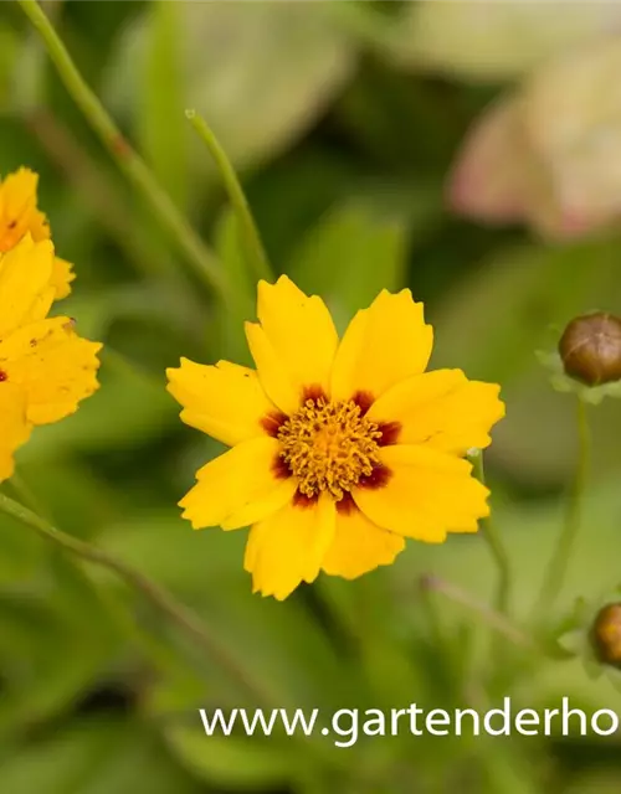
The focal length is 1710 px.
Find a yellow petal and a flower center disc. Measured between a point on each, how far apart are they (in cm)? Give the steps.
Yellow petal: at (441, 411), depth ≈ 20.1 cm
Flower center disc: at (329, 446), depth ≈ 20.7 cm
Gap in the image plane ≈ 1.4 cm
Depth gap = 20.7 − 20.1 = 0.6 cm
Straight-line distance = √(gap in the image plane² + depth gap²) = √(1.4² + 0.6²) = 1.5 cm
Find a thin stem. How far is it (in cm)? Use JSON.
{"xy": [570, 519], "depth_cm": 24.7}
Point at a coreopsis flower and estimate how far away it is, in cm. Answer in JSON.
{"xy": [334, 438], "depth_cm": 20.8}
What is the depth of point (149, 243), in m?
0.341
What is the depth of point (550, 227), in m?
0.322
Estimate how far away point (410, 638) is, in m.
0.311
